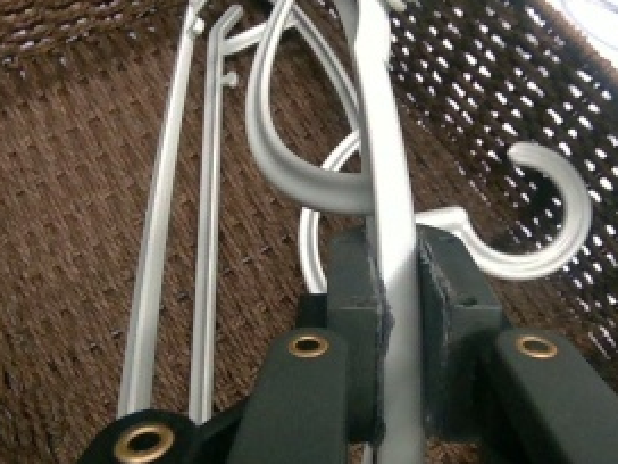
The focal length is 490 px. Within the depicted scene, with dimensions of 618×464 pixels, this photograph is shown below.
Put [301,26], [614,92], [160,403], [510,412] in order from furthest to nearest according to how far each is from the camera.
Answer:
[301,26]
[160,403]
[614,92]
[510,412]

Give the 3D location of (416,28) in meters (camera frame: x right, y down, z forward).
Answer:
(0.060, -0.112, 0.267)

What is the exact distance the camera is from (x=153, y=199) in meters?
0.28

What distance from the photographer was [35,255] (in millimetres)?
263

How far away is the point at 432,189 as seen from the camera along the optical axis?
0.28 meters

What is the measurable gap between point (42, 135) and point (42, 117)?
0.042 feet

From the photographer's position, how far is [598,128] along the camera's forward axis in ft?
0.63

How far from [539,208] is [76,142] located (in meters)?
0.26

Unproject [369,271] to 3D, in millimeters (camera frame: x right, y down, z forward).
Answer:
(11, 7, 89)

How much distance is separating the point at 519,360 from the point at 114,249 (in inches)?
9.37

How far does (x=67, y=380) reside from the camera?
0.24m

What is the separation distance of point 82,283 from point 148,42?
164mm

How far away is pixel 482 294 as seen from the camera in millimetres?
78

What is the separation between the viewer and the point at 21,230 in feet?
0.88

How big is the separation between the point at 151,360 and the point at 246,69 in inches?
7.26

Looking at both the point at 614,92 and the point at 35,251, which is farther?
the point at 35,251

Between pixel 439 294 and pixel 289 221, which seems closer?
pixel 439 294

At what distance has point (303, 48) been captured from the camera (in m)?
0.32

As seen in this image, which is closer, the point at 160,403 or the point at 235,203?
the point at 160,403

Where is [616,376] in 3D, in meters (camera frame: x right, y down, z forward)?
(0.156, 0.073, 0.236)

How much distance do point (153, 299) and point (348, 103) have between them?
157mm

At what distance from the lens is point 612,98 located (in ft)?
0.59

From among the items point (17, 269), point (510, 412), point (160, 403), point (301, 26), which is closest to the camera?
point (510, 412)
